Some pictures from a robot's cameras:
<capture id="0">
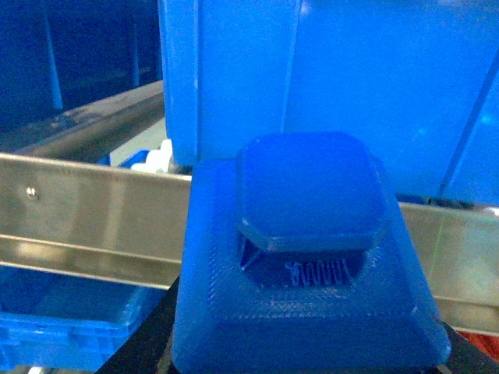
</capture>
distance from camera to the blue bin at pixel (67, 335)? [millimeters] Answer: 608
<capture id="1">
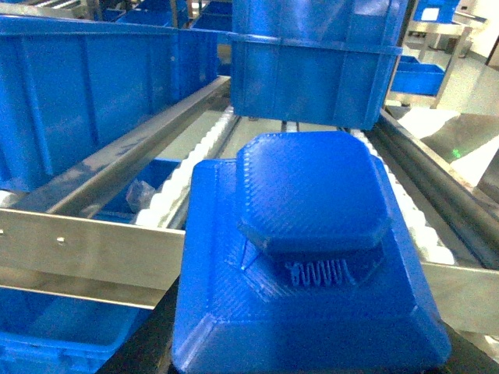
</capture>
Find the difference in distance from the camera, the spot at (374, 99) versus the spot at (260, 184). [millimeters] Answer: 604
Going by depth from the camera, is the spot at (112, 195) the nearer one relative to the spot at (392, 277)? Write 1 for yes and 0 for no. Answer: 0
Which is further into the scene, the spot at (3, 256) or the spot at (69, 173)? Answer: spot at (69, 173)
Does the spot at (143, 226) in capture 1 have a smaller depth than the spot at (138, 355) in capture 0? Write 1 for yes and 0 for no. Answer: 0
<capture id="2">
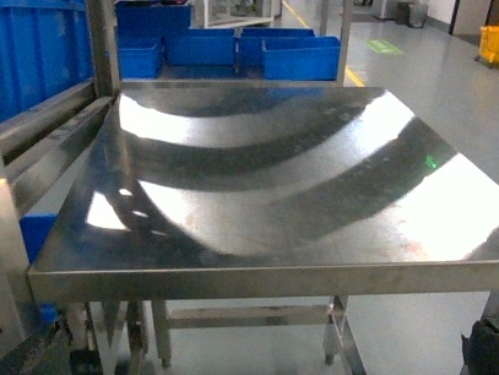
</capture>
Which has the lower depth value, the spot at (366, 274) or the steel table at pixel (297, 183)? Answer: spot at (366, 274)
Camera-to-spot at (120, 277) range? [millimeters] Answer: 463
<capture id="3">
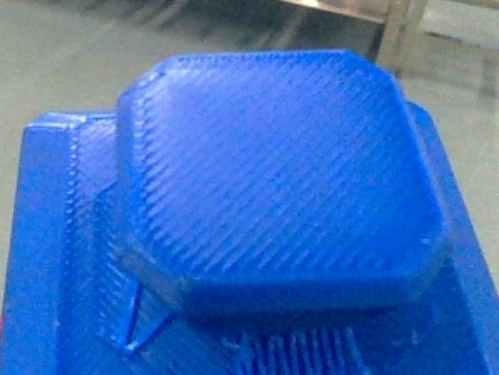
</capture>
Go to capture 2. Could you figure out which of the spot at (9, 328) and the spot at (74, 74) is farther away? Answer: spot at (74, 74)
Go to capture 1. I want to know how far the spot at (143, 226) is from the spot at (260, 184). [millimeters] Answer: 223
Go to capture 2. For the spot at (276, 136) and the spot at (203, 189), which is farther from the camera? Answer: spot at (276, 136)
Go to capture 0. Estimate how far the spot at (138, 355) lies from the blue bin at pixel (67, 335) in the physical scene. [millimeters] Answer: 692
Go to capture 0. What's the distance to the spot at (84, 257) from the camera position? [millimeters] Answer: 239
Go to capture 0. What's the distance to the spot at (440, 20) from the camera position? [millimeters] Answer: 197
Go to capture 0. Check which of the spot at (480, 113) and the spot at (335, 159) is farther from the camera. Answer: spot at (480, 113)
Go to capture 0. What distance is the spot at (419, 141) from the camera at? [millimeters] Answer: 238
